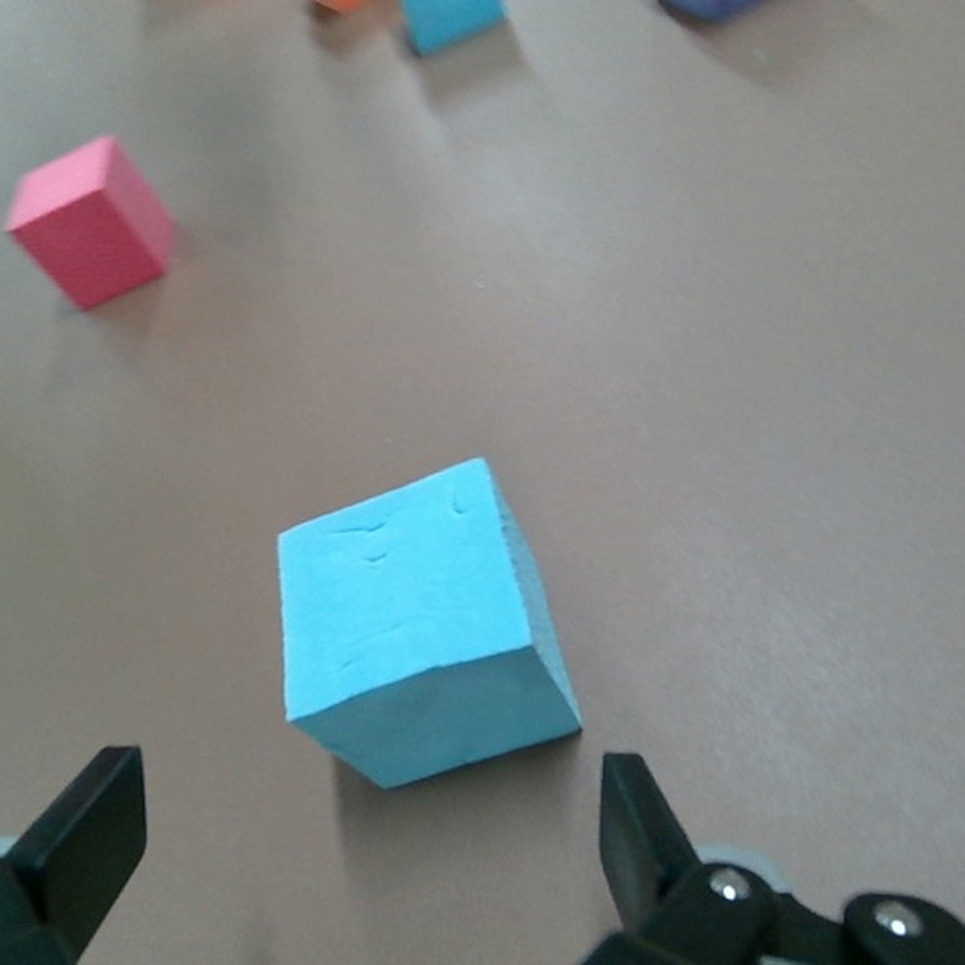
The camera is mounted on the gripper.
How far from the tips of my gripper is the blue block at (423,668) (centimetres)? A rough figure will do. 3 cm from the fingertips.
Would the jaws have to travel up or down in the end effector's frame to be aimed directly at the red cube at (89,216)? You'd move up.
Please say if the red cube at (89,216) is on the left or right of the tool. Confirmed: left.
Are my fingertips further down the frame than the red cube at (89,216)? Yes.
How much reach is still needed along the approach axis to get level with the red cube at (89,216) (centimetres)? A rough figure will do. 28 cm forward.
